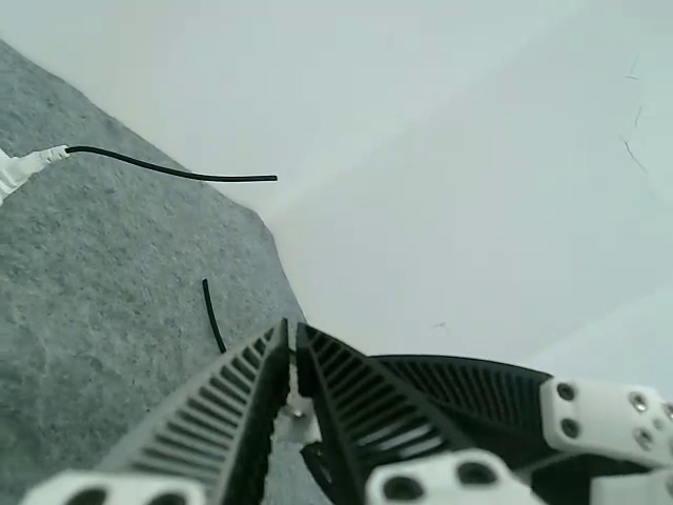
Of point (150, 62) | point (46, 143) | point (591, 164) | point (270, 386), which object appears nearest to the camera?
point (270, 386)

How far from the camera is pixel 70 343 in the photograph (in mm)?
223

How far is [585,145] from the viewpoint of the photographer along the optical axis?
60.8 cm

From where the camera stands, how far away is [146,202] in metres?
0.307

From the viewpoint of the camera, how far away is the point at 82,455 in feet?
0.697

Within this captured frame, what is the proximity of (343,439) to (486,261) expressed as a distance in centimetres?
60.6

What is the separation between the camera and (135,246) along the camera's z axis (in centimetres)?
28.4

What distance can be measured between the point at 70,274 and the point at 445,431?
211mm

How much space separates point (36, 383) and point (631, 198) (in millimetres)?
644

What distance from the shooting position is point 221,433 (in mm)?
85

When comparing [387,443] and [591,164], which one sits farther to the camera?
[591,164]

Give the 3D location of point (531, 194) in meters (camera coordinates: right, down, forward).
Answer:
(0.270, -0.075, 0.633)

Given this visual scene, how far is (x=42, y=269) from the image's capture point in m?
0.220

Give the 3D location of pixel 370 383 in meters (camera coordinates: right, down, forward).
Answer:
(0.009, 0.028, 0.100)

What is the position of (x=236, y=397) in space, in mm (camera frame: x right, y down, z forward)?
(-18, 29, 95)

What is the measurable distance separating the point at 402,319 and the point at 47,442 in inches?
21.10

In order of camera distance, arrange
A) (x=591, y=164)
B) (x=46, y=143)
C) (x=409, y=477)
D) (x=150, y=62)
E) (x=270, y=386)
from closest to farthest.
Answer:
1. (x=409, y=477)
2. (x=270, y=386)
3. (x=46, y=143)
4. (x=150, y=62)
5. (x=591, y=164)

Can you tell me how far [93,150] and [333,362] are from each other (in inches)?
8.93

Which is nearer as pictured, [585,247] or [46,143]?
[46,143]

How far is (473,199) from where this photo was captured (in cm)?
65.7

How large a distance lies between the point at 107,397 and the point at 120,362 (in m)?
0.019

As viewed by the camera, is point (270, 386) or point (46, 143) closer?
point (270, 386)

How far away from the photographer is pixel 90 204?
0.852 feet
